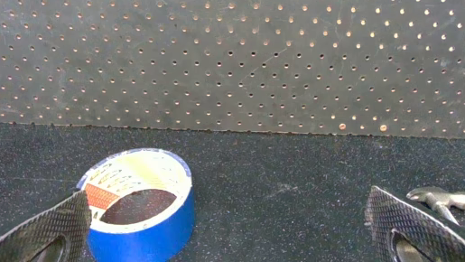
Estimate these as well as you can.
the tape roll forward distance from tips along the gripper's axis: 14.2cm
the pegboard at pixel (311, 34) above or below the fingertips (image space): Above
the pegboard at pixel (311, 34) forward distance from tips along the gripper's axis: 24.8cm
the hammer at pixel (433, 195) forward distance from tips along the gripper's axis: 13.7cm
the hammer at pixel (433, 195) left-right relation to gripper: Right
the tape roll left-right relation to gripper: Left
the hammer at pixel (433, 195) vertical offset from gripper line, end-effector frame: 13.9cm down
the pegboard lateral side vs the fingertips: Right
